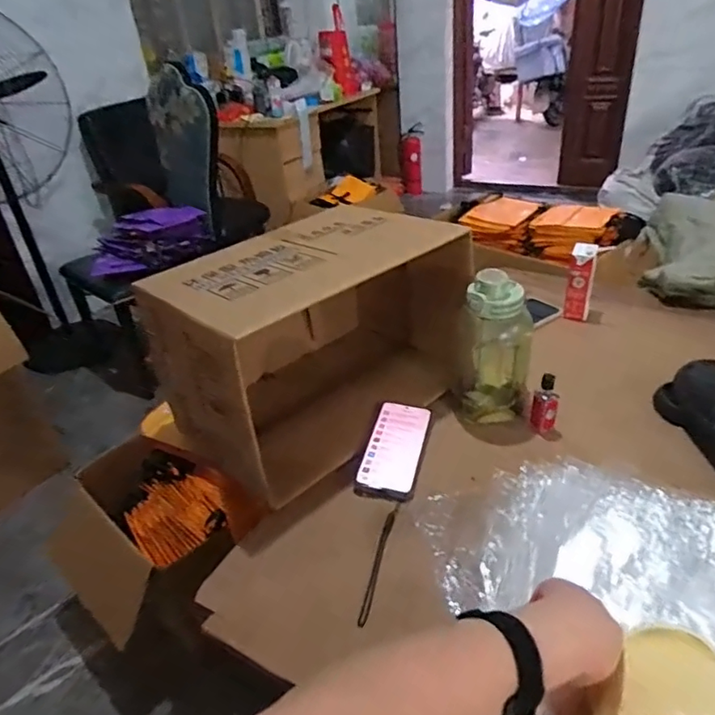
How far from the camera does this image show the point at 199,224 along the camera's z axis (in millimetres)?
2156

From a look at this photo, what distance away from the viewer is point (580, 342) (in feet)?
3.38

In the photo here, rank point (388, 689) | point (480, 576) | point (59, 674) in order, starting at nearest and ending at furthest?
point (388, 689) < point (480, 576) < point (59, 674)

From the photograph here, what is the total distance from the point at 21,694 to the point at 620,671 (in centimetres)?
135.6

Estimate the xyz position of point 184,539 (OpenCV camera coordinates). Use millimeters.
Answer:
(-417, 439, 1342)

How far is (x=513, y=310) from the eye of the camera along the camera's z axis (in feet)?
2.42

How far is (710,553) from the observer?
0.57 metres

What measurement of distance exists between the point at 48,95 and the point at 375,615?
2.13 metres

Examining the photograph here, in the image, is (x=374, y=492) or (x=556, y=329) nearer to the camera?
(x=374, y=492)

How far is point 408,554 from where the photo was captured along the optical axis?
0.64 meters

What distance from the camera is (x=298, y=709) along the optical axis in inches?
12.41

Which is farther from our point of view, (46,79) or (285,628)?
(46,79)

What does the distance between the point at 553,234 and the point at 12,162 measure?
220.9cm

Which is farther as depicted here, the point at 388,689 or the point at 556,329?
the point at 556,329

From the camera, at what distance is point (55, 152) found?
6.831 feet

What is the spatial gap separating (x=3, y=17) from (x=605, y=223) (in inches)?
92.51

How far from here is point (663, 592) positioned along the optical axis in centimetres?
55.7

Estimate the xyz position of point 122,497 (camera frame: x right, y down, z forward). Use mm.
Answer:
(-594, 353, 1404)

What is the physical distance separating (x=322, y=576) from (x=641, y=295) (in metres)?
0.89

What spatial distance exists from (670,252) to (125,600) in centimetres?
161.8

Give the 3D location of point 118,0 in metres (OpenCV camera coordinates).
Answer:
(-1.013, -1.514, 2.342)

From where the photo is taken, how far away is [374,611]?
1.930 feet

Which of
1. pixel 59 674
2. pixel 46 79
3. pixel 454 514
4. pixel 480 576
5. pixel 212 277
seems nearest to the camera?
pixel 480 576
